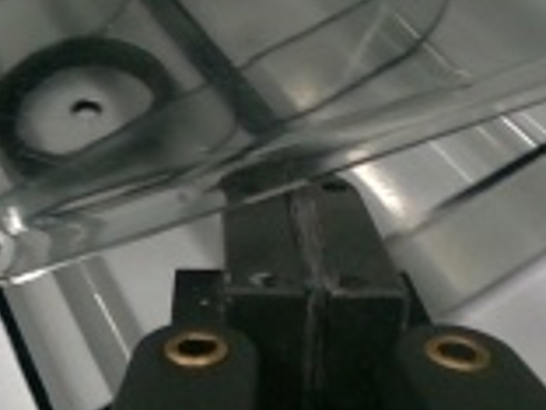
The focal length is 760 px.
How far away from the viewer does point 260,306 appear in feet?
0.256

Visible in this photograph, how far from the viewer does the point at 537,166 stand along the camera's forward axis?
0.126 meters

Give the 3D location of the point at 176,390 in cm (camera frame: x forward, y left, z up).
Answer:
(6.6, 0.8, -1.6)

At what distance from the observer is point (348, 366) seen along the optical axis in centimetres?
7.8

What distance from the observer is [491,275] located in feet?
0.518

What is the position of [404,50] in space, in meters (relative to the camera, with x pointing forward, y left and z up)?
(0.191, -0.032, 0.039)

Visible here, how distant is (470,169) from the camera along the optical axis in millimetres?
173

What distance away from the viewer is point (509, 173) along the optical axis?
0.402 ft

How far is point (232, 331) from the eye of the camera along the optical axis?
74 millimetres

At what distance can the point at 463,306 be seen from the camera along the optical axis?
0.160 metres

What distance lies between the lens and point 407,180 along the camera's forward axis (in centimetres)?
17.4
